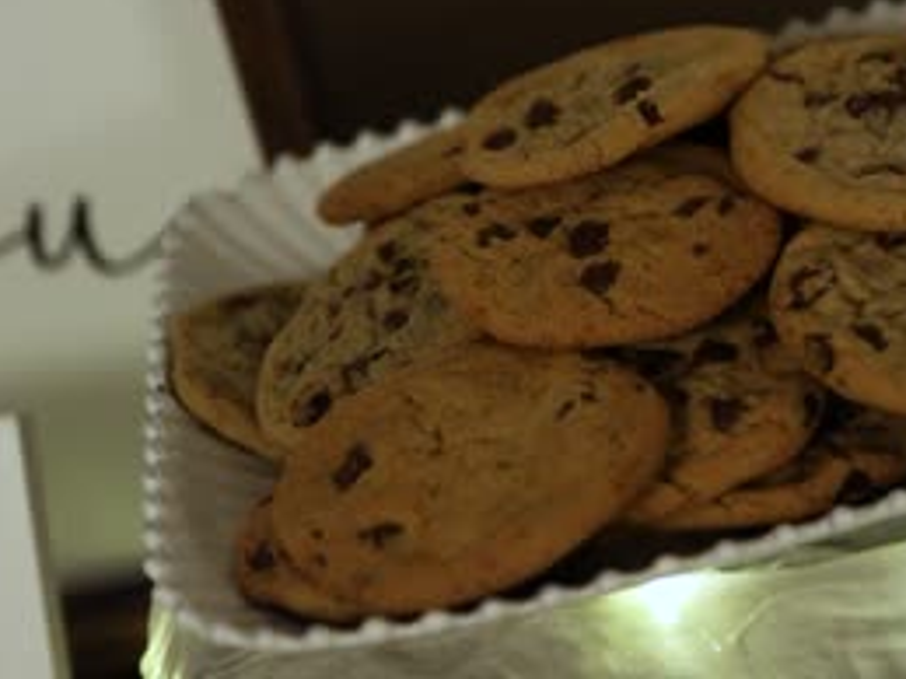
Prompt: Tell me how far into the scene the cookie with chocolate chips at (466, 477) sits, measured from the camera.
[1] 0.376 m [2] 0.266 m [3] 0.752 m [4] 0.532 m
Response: 4

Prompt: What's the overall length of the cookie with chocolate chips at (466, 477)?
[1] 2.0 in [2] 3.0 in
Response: 2

